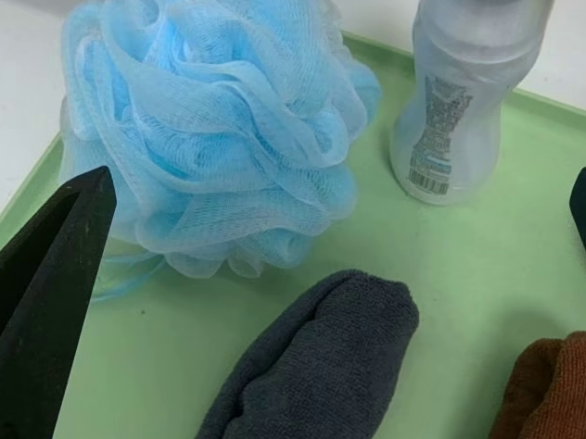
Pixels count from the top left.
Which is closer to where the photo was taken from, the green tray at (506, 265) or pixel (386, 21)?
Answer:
green tray at (506, 265)
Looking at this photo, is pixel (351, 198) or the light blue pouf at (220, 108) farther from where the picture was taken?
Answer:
pixel (351, 198)
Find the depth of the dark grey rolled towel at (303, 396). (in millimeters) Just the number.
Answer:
219
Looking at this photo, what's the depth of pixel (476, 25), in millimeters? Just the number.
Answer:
177
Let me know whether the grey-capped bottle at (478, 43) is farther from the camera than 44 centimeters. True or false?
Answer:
false
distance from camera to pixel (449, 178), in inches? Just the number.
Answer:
10.4
